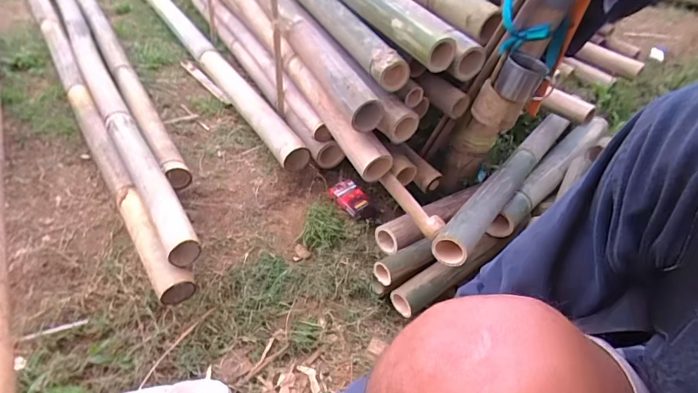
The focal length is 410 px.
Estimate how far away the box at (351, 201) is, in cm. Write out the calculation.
Opposite edges: (332, 186), (361, 216)
Real size ≈ 10.0 cm
Size in pixels = √((361 − 332)² + (216 − 186)²) = 42 px
Depth = focal length × real size ÷ size in pixels = 410 × 10.0 ÷ 42 = 97.6 cm
